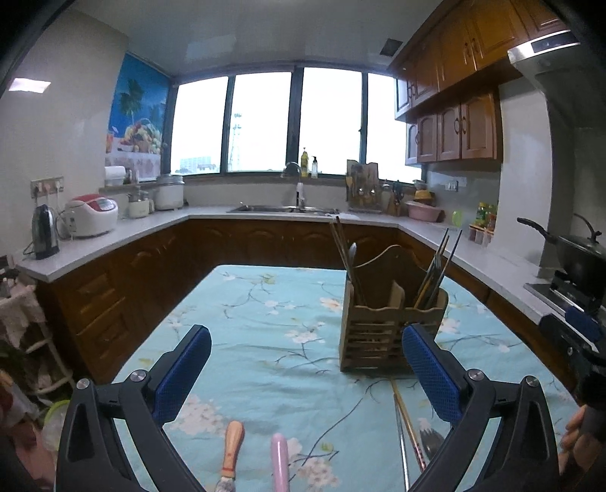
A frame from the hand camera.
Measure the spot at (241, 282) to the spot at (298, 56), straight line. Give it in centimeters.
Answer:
The distance is about 184.8 cm.
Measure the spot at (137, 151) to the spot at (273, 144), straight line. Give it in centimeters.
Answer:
The distance is about 114.5 cm.
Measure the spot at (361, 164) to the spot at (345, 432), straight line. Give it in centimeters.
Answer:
The distance is about 193.2 cm.
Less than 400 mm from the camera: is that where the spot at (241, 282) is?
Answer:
Nope
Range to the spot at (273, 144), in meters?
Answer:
Roughly 1.895 m from the viewpoint.
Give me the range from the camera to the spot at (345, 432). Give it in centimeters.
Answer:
Roughly 23.7 cm from the viewpoint.
